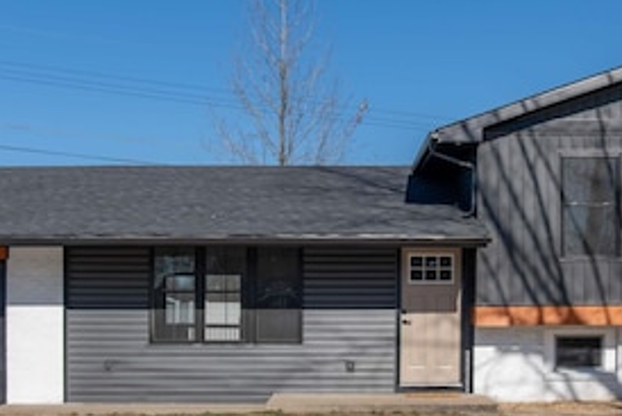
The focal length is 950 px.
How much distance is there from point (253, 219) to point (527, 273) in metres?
4.05

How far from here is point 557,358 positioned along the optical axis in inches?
545

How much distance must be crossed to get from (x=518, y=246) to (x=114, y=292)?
19.1 ft

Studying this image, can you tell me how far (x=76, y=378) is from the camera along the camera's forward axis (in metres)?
13.7

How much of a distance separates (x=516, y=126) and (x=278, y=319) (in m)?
4.41

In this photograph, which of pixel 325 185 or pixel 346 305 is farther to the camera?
pixel 325 185

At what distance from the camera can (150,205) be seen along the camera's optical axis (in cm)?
1483

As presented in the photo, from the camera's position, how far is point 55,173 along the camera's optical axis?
681 inches

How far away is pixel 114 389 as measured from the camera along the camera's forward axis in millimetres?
13669

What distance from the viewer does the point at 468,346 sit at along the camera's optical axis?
13.8 metres

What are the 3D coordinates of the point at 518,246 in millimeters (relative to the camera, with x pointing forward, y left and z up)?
(13456, -2966, -553)

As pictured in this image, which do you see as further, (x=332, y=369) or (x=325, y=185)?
(x=325, y=185)

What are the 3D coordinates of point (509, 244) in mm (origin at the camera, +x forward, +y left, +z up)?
(13464, -2837, -521)

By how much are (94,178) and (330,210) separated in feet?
15.5

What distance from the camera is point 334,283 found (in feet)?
45.2

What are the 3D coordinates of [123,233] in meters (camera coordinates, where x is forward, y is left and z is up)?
(13.35, 2.58, -0.36)

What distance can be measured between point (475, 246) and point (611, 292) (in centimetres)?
206

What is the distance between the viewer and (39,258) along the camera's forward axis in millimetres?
13856

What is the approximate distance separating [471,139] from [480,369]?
3308 mm

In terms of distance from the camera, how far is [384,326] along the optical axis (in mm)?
13708

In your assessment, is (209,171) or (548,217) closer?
(548,217)
